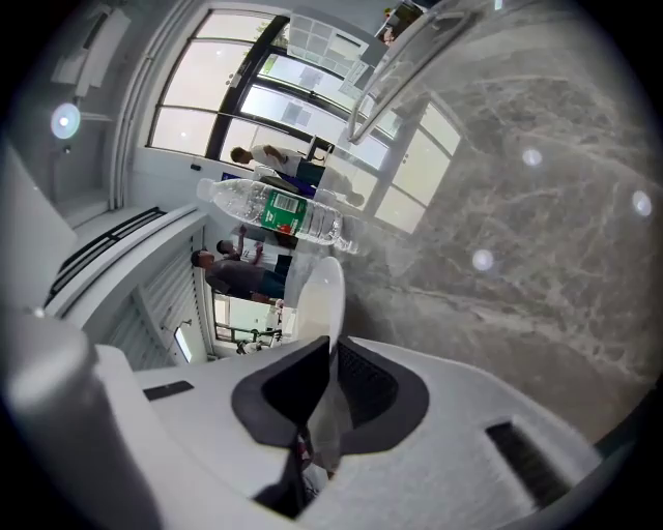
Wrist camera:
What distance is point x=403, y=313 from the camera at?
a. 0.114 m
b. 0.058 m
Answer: a
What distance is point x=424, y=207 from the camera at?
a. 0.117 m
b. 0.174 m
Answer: a
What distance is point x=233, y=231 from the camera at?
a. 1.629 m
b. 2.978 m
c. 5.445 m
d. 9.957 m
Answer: b
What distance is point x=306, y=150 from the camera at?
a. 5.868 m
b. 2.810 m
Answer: b
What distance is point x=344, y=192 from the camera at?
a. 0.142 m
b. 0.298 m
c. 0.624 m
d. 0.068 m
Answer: b
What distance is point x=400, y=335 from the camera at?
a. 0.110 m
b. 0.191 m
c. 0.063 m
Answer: a
